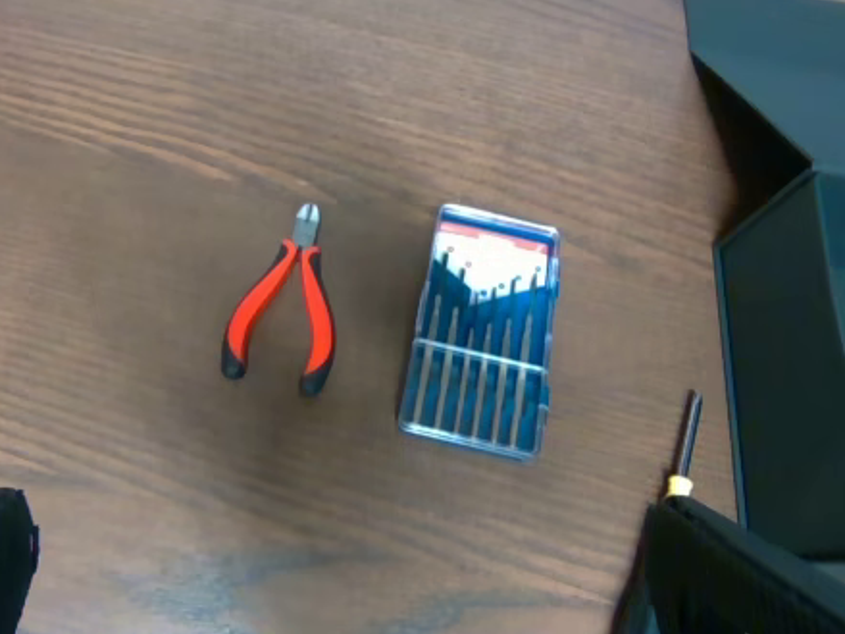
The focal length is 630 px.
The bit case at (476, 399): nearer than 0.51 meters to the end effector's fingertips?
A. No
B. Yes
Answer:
B.
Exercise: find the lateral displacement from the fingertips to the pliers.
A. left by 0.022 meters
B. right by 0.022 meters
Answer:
A.
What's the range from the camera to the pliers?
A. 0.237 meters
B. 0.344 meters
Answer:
B.
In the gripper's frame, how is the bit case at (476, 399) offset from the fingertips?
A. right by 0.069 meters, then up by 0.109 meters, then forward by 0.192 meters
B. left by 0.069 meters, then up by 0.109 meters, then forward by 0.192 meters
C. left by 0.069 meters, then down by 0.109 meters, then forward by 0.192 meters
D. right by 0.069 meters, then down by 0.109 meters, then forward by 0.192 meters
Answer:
D.
